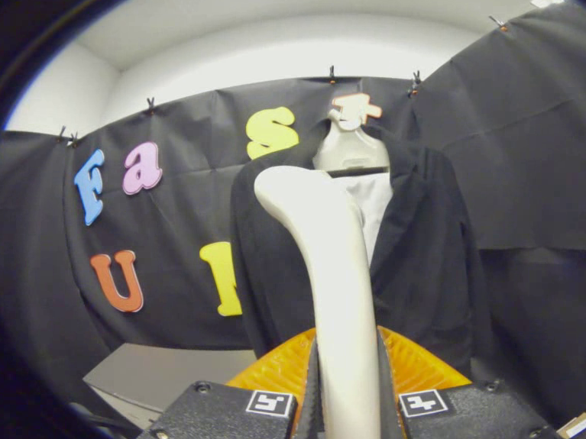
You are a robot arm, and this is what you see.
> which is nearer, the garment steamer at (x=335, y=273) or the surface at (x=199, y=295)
The garment steamer at (x=335, y=273)
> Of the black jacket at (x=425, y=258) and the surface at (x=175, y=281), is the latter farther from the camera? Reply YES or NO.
YES
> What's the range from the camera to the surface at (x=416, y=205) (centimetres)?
Roughly 35.0 centimetres
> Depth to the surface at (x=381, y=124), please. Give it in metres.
Roughly 0.894 metres
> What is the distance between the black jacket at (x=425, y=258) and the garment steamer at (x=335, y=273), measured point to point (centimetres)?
Roughly 30.4 centimetres
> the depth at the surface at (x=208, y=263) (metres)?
Roughly 0.821 metres
